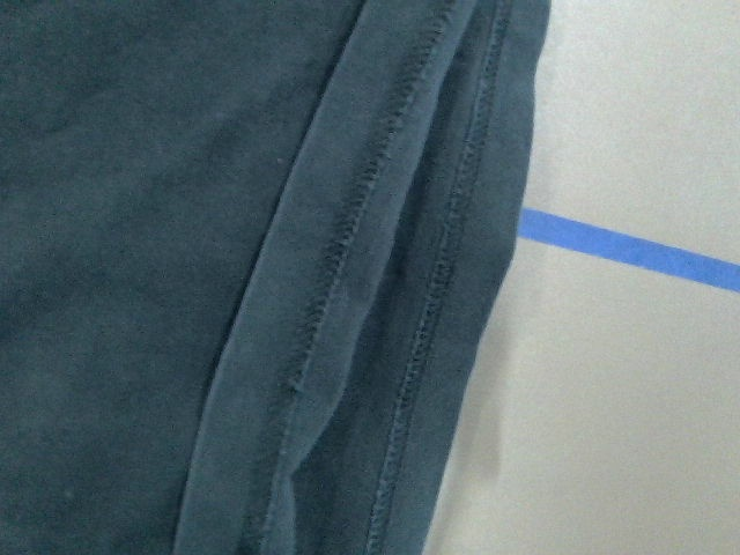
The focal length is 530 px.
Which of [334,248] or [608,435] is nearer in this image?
[334,248]

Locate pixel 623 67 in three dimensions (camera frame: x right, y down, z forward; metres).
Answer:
(0.085, -0.070, 0.180)

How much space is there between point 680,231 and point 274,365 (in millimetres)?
148

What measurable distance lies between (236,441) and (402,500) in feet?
0.170

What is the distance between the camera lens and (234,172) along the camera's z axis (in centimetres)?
13.9

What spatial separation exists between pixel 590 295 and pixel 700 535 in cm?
10.4

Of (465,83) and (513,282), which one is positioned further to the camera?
(513,282)

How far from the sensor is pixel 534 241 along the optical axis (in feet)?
0.571

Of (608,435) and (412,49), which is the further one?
(608,435)

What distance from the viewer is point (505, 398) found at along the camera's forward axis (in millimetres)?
174

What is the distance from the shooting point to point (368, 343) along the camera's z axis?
15.3cm

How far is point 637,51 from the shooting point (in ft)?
0.594

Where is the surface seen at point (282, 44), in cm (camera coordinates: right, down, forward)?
(-2.3, -6.0, 13.9)

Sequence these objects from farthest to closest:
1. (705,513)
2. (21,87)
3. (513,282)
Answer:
1. (705,513)
2. (513,282)
3. (21,87)

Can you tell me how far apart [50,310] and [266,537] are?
0.080 meters

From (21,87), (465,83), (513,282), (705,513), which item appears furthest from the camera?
(705,513)

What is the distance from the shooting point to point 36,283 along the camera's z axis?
12.8cm

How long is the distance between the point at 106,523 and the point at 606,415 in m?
0.157

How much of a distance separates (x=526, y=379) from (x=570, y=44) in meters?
0.110

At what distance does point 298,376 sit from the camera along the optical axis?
142mm

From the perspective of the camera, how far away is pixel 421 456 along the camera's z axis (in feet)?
0.508

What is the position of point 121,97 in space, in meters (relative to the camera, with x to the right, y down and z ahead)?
(-0.062, -0.044, 0.133)

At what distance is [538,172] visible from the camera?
0.568ft
